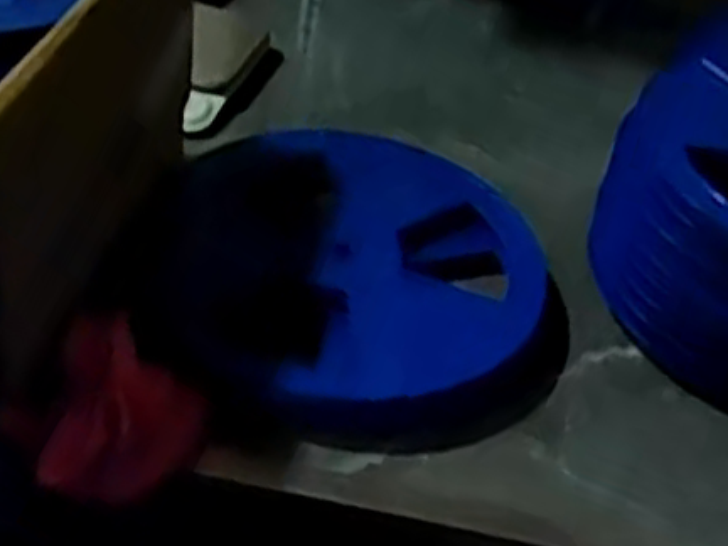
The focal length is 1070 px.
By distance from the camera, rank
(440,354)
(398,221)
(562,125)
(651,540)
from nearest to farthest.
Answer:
(651,540), (440,354), (398,221), (562,125)

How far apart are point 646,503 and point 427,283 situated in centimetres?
23.5

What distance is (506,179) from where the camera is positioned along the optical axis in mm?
1094

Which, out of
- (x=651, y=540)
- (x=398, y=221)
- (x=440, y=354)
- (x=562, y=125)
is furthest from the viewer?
(x=562, y=125)

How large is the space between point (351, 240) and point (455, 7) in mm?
576

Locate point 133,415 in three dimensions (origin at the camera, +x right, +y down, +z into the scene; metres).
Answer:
(-0.149, 0.092, 0.694)

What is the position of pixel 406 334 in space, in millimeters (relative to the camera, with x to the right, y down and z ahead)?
(33, 47, 822)

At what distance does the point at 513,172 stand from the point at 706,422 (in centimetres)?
36.5

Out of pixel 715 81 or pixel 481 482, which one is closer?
pixel 481 482

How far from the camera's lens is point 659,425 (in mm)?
816

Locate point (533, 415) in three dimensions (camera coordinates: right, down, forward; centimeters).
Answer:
(12.7, 10.7, 80.7)

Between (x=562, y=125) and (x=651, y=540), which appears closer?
(x=651, y=540)

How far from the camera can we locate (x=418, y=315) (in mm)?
837

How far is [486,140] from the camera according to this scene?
1107 millimetres

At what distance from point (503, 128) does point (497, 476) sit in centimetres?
47.1

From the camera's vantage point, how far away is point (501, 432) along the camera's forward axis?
2.595ft

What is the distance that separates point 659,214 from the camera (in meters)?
0.778

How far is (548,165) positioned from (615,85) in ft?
0.651

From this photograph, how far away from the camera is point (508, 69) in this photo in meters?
1.313

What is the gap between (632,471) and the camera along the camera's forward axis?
0.780 m

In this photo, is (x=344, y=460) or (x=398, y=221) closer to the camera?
(x=344, y=460)

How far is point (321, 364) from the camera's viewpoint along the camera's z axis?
2.619 ft

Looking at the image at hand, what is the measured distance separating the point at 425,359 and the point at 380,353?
0.034m
